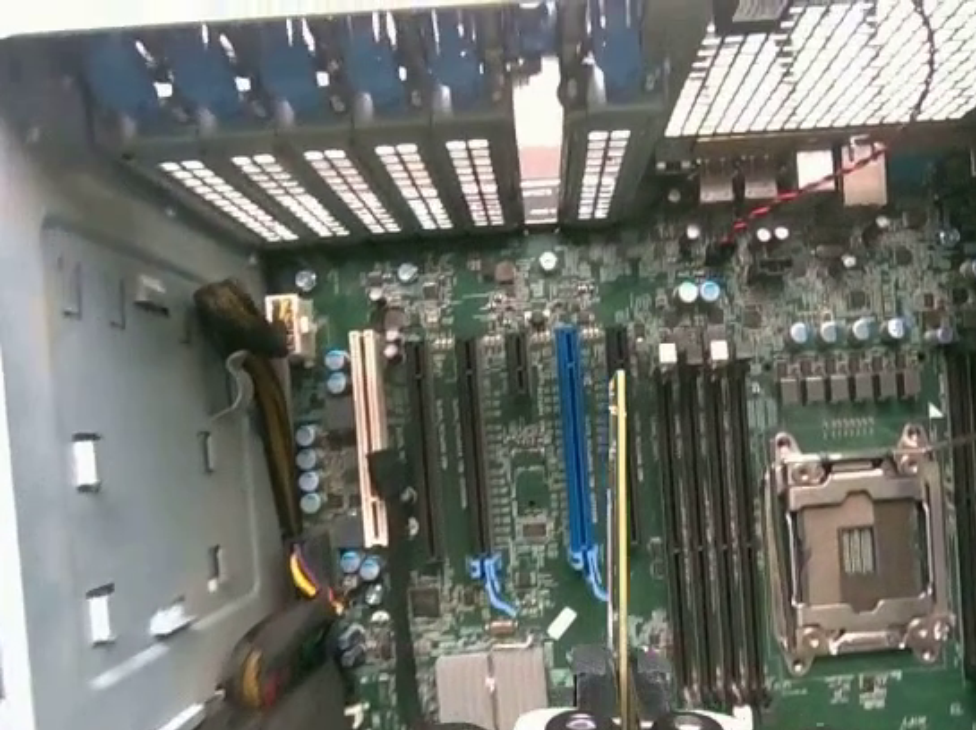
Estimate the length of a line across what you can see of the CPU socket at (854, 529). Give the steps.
Real size ≈ 8.4 cm
Opposite edges: (847, 451), (866, 650)
Size in the image = √((866 − 847)² + (650 − 451)²) = 200 px
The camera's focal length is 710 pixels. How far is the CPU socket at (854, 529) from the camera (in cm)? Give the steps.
Depth = focal length × real size / size in the image = 710 × 8.4 / 200 = 29.8 cm
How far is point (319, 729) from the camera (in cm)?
24.4
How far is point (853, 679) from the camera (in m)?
0.300
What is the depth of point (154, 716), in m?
0.191
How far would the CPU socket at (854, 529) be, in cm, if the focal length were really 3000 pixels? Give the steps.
Depth = focal length × real size / size in the image = 3000 × 8.4 / 200 = 126.0 cm
